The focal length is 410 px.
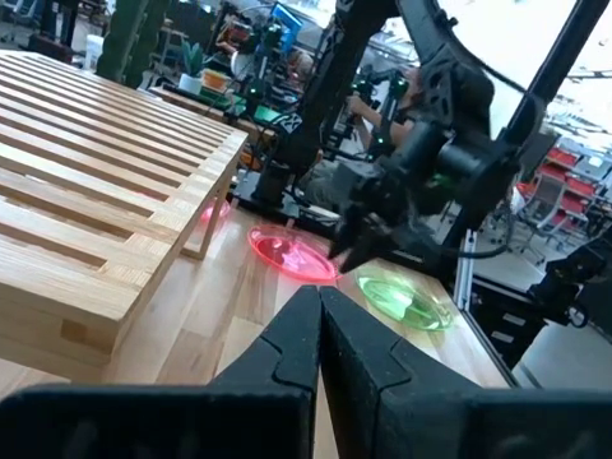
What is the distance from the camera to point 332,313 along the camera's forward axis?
8.6 cm

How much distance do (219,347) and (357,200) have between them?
0.742 ft

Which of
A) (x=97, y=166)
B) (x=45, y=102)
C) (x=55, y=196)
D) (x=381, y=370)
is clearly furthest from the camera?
(x=45, y=102)

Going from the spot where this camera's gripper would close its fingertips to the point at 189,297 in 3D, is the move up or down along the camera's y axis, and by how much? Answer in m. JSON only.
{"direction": "down", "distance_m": 0.056}

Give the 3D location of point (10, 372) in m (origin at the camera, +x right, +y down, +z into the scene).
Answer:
(-0.213, 0.104, 0.284)

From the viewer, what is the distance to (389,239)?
479 millimetres

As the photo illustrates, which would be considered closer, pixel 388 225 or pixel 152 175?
pixel 152 175

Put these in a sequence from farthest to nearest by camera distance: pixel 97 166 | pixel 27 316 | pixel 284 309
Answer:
pixel 97 166
pixel 27 316
pixel 284 309

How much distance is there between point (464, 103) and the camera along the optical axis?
1.538 ft

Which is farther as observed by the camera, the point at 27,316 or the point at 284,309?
the point at 27,316

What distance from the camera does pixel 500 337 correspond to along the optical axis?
0.889 m

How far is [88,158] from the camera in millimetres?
235

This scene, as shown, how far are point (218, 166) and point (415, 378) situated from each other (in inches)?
11.43

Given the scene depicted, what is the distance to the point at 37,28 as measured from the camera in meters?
4.738

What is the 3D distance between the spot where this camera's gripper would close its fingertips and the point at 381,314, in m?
0.515

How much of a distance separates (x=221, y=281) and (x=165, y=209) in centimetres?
30.7

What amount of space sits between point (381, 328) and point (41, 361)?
0.124 m

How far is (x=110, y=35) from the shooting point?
585 millimetres

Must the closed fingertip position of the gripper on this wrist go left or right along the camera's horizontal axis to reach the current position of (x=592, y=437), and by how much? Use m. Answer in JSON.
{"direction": "right", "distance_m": 0.021}

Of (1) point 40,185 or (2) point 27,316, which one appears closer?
(2) point 27,316

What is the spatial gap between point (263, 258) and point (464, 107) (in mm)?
333

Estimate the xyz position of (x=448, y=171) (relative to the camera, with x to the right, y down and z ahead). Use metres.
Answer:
(0.154, -0.063, 0.457)

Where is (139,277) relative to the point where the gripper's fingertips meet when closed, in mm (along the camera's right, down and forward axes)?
(-68, -2, 46)

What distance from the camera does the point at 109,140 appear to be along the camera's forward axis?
27.3cm

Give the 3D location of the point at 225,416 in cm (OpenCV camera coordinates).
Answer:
(-0.7, 1.6, 3.4)

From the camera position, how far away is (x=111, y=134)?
29.0 cm

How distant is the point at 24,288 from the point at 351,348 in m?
0.111
